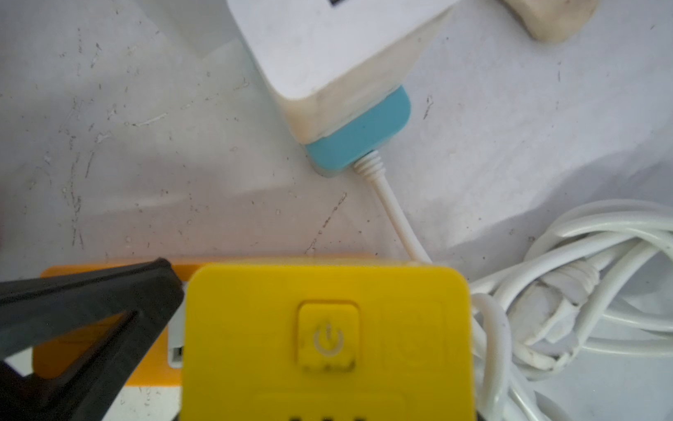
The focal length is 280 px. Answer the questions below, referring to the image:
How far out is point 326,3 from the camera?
6.7 cm

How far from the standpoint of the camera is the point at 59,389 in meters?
0.094

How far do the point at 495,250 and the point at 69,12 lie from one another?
25.8 centimetres

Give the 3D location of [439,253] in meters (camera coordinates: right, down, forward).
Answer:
(0.057, 0.023, 0.158)

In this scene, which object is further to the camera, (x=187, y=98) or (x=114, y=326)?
(x=187, y=98)

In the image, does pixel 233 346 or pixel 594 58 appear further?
pixel 594 58

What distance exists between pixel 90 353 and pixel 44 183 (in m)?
0.105

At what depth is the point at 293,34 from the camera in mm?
66

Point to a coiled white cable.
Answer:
[574, 286]

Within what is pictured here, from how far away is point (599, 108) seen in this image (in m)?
0.162

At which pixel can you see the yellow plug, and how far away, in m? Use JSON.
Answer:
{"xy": [403, 303], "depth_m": 0.057}

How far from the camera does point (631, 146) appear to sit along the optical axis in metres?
0.164

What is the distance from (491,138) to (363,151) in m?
0.082

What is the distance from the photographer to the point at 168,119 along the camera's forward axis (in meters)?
0.146

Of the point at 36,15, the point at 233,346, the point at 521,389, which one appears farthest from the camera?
the point at 36,15

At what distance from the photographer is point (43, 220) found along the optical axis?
0.470 feet

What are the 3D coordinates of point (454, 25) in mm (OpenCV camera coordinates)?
(63, -92, 155)

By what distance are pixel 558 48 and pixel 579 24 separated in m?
0.012

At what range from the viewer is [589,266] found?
0.467 feet
